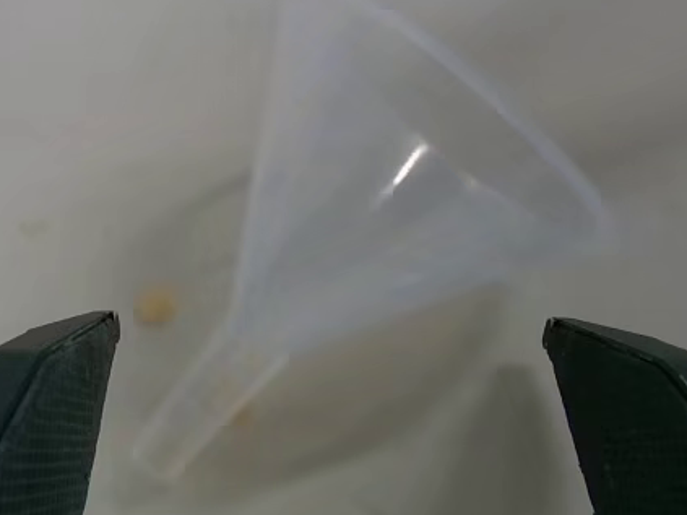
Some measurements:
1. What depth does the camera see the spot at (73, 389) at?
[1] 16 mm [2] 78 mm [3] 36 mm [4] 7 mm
[2] 78 mm
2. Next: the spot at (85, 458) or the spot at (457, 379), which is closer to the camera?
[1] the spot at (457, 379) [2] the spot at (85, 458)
[2] the spot at (85, 458)
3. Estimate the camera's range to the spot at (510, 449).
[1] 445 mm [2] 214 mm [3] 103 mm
[3] 103 mm
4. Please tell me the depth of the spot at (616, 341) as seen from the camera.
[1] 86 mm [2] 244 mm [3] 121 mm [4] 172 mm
[1] 86 mm
